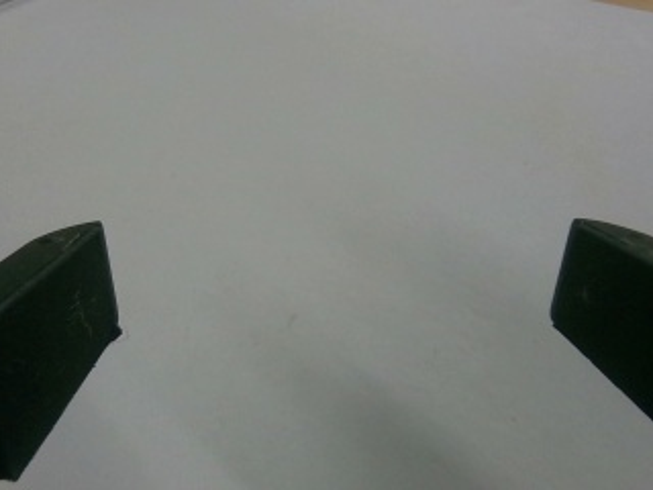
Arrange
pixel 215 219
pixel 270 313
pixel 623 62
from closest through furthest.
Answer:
pixel 270 313 → pixel 215 219 → pixel 623 62

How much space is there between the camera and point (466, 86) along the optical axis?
0.26 m

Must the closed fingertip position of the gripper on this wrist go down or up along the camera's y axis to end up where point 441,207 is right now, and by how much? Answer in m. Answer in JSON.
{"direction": "up", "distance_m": 0.023}

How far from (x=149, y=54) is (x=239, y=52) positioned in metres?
0.06

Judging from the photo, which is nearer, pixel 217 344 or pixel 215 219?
pixel 217 344

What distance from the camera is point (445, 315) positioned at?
0.16 meters

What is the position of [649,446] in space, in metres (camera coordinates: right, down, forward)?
(0.094, 0.059, 0.135)

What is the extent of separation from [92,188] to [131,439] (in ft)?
0.42

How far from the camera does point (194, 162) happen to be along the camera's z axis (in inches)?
8.73

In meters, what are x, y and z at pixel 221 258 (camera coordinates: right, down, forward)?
(-0.044, 0.006, 0.183)

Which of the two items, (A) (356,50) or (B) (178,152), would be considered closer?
(B) (178,152)

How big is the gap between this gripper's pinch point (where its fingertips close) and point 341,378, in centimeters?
5.3

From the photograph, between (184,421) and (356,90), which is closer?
(184,421)

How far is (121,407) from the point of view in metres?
0.14

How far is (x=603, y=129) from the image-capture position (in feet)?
0.75

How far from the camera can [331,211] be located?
0.652ft

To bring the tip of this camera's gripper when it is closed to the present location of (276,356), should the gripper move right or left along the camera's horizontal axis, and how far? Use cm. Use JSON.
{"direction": "left", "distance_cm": 2.0}

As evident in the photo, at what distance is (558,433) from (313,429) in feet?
0.24

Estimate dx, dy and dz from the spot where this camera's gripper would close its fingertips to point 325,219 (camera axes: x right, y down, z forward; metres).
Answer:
(-0.003, -0.018, 0.083)

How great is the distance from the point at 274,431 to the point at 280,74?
21.4cm

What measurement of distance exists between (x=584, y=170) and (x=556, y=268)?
6.2 centimetres

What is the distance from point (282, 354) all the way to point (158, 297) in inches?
2.20

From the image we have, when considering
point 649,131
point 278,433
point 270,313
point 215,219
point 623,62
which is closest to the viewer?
point 278,433

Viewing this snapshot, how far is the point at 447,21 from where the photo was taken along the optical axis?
0.31 m

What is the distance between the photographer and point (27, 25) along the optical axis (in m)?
0.33

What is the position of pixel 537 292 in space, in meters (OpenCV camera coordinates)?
(0.078, 0.018, 0.169)

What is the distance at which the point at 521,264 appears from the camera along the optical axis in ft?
0.58
